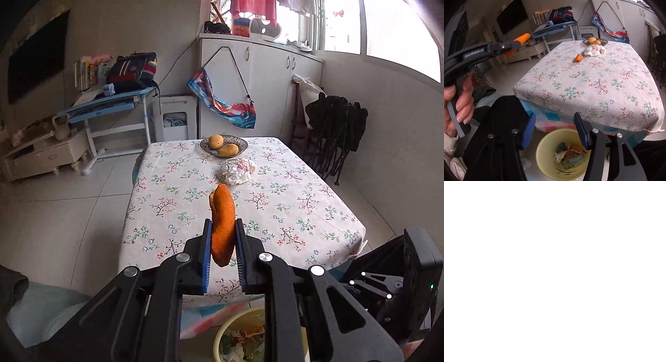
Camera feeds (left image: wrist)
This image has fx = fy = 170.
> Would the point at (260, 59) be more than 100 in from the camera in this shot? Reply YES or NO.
NO
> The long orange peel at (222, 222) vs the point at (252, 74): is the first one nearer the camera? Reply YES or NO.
YES
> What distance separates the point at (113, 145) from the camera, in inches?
approximately 57.2 in
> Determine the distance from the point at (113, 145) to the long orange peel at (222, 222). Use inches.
approximately 69.6 in
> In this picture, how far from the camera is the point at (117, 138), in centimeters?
approximately 143.2 cm
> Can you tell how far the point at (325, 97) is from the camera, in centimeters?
approximately 102.9 cm
